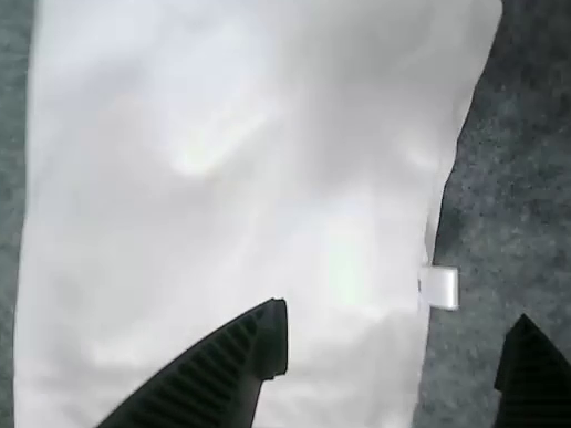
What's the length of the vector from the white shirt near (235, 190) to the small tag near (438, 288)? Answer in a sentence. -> The distance of the white shirt near (235, 190) from the small tag near (438, 288) is about 8.4 cm.
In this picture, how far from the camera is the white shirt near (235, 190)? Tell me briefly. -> The depth of the white shirt near (235, 190) is 18.4 cm.
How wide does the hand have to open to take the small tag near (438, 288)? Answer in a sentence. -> The breadth of the small tag near (438, 288) is about 1.4 cm.
